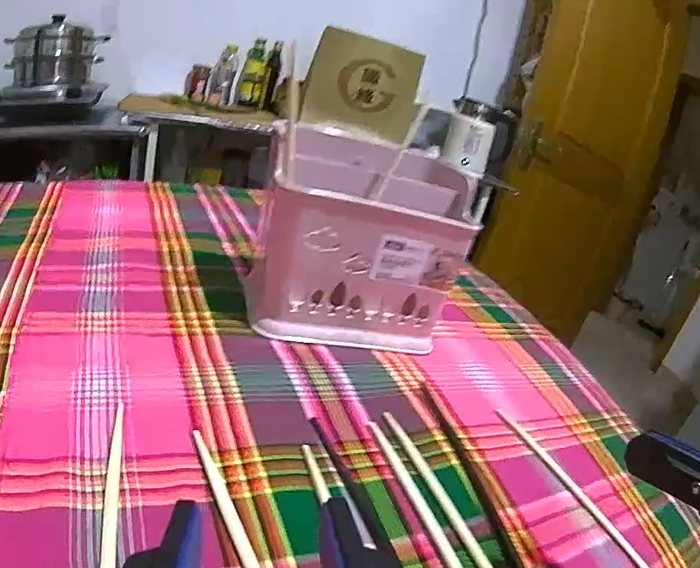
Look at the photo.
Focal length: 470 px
For this image, is the point at [253, 472] less than 10 cm away from the camera? Yes or no? No
distance the point at [254, 408] and the point at [512, 129]
(in cm) Roughly is fine. Approximately 140 cm
Report the depth value at the point at [501, 524]. (in cm) Roughly is fine. Approximately 23 cm
From this vantage point, how far off is the point at [118, 320] in cm? Roughly is fine. Approximately 29 cm
I'm wondering how far the point at [118, 320] is from the point at [501, 524]. (in cm) Roughly is fine. Approximately 28 cm
In terms of distance from the camera, does the point at [453, 82] exceed the point at [254, 408]? Yes or no? Yes
I want to know how far the point at [457, 143] is from the camera. (in cm) Roughly is fine. Approximately 138 cm
